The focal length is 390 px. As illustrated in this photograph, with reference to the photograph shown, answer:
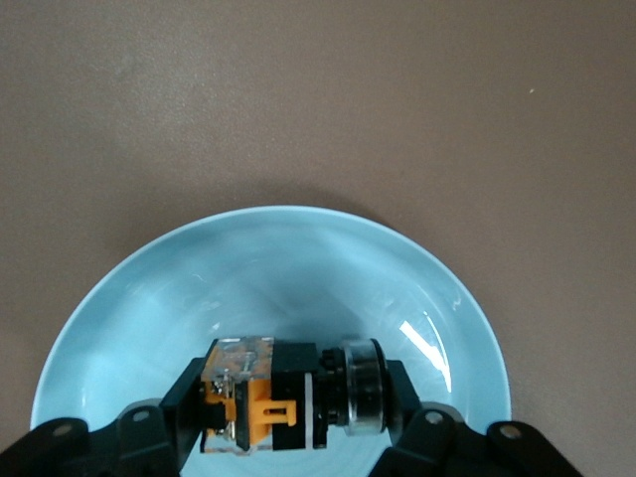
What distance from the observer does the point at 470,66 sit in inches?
6.41

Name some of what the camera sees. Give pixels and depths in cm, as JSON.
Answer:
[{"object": "blue plate", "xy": [128, 298], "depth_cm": 14.5}]

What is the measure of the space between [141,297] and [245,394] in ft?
0.182

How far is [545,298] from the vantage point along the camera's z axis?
0.588ft

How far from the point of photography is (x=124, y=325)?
148 mm

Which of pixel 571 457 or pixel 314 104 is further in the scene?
pixel 571 457

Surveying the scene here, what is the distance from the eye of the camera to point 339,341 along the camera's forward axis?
0.541ft

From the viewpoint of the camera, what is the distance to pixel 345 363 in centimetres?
14.5

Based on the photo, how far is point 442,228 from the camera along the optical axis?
0.169 meters

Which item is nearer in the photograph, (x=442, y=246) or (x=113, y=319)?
(x=113, y=319)

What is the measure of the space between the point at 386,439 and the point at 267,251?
100 mm

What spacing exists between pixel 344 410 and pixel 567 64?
17.4 cm

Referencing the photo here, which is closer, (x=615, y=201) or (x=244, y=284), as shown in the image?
(x=244, y=284)

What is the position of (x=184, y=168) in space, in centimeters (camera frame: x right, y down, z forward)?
(-5.5, -3.0, 15.4)

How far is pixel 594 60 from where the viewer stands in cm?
16.9

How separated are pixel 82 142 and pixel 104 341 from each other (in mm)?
77

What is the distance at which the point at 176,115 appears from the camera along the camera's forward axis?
0.496 ft

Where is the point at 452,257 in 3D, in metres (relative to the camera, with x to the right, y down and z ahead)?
(0.059, 0.007, 0.171)
